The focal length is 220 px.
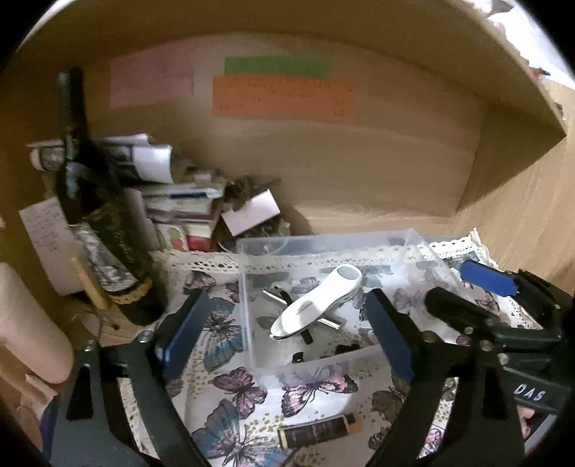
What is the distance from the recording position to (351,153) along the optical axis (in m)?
0.328

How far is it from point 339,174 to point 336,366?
281 mm

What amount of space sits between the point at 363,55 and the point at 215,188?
0.285 m

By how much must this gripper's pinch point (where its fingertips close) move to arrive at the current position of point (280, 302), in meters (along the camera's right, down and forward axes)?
(-0.009, 0.054, 0.138)

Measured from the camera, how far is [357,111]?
0.287 m

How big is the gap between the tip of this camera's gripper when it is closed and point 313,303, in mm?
112

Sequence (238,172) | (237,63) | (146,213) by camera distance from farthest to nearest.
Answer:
(238,172) > (237,63) > (146,213)

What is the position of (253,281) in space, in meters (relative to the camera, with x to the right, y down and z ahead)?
(-0.046, 0.066, 0.289)

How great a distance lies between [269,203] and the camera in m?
0.283

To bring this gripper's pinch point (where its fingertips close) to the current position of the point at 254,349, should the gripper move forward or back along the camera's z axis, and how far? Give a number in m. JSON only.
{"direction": "forward", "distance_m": 0.081}

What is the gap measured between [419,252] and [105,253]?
38.5 centimetres

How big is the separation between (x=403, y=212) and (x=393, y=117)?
19.3cm

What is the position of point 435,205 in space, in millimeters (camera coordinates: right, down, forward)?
(321, -59, 403)

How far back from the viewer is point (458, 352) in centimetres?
5.7

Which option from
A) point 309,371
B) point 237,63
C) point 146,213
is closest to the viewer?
point 309,371

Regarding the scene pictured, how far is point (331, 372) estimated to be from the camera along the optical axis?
0.591 feet

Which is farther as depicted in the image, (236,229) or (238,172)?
(238,172)

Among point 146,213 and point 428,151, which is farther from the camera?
point 428,151

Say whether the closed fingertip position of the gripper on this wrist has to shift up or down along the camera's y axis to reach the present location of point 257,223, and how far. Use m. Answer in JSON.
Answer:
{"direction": "up", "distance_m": 0.046}

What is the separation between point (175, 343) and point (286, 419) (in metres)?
0.161

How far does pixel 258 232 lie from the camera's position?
0.309 meters

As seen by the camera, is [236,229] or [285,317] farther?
[236,229]

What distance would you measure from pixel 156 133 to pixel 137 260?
0.647 ft

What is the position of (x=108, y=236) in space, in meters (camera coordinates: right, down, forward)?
(-0.161, 0.004, 0.150)

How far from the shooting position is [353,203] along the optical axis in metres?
0.380

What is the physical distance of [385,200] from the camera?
385 millimetres

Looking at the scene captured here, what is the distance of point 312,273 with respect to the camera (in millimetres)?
316
